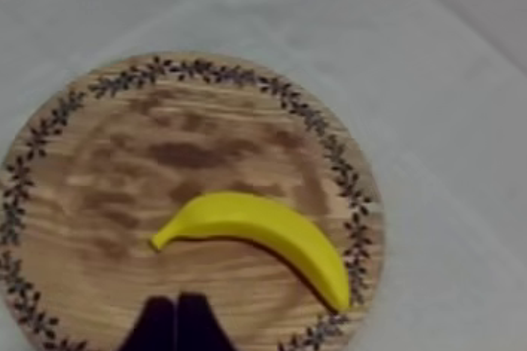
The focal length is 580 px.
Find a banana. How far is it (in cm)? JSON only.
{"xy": [225, 213], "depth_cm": 41.2}
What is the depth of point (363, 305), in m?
0.406
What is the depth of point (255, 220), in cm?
40.8
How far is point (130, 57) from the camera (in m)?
0.497
